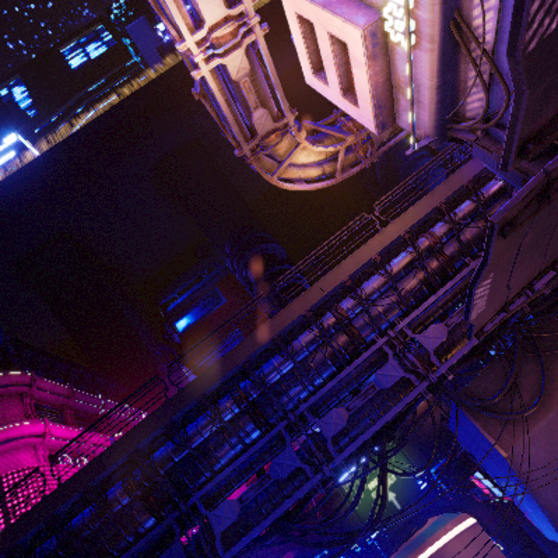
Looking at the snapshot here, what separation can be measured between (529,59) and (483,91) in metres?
6.81

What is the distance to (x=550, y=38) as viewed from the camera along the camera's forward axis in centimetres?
269

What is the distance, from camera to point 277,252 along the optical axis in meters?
62.4

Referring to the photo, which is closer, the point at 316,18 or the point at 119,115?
the point at 316,18

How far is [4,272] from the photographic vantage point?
68.1m

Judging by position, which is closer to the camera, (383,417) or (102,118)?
(383,417)

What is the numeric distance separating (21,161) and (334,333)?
254 feet

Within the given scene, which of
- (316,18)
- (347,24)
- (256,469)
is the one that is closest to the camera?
(347,24)

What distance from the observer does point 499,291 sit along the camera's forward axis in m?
6.96

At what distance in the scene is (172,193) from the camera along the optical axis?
74.9 metres

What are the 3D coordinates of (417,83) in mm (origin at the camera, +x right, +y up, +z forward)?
(3139, 4441, 9510)

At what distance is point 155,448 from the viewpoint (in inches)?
732

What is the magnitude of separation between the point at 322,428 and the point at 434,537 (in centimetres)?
5950

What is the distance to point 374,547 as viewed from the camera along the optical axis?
46885 millimetres

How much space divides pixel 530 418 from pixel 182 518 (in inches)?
552

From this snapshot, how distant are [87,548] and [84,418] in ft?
98.6

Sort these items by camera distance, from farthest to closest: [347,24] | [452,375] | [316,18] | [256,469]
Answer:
[256,469] → [452,375] → [316,18] → [347,24]

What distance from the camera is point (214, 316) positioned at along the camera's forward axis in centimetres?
7241

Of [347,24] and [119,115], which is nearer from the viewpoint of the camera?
[347,24]

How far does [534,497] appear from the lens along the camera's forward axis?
19073mm

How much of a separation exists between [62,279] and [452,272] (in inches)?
2526

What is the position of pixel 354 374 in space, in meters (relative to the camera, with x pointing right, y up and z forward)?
(3.01, -3.61, 18.41)

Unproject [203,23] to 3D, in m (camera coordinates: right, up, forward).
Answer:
(-2.39, 8.11, 13.16)
